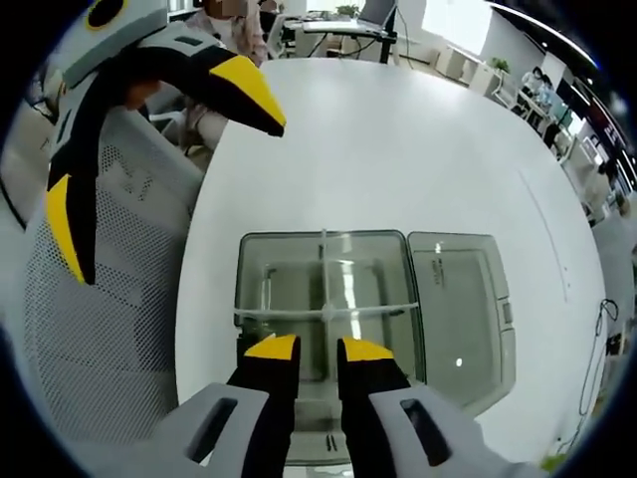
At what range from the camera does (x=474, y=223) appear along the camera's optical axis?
204 mm

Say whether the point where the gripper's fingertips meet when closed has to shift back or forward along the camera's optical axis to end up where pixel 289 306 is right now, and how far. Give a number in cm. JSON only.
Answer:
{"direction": "forward", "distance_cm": 3.7}

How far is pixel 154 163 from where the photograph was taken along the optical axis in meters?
0.16

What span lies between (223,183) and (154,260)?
0.380ft

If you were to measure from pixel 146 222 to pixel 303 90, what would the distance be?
0.35 metres

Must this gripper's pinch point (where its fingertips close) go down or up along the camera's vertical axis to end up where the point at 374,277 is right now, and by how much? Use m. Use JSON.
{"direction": "up", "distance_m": 0.033}

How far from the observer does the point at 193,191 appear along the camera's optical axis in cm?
21.8

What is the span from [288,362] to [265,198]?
168mm

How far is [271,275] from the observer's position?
17.3 cm

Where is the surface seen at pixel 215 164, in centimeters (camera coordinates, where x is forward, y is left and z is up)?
(23.2, 13.2, 10.0)

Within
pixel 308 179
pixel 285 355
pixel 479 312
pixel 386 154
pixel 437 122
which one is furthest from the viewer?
pixel 437 122

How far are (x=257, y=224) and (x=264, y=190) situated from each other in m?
0.04

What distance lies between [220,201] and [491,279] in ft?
0.94

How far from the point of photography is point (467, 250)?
160 mm

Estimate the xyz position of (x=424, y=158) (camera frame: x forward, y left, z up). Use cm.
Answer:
(24.6, -14.4, 11.6)

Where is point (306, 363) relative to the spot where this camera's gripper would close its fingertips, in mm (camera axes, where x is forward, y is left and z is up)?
(18, 14, -31)

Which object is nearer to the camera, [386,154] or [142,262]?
[142,262]

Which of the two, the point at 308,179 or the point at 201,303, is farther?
the point at 308,179

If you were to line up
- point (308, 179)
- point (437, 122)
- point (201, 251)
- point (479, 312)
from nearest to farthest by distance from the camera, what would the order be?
point (479, 312) < point (201, 251) < point (308, 179) < point (437, 122)

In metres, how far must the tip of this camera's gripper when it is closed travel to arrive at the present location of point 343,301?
0.04

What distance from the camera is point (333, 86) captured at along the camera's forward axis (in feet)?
1.10

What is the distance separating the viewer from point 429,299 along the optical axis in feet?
0.46

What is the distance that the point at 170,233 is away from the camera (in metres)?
0.19

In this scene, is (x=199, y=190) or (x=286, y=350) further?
(x=199, y=190)

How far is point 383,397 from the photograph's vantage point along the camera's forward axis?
54 millimetres

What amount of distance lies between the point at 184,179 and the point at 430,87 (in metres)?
0.61

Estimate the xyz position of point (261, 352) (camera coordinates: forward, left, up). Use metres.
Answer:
(0.084, 0.026, -0.049)
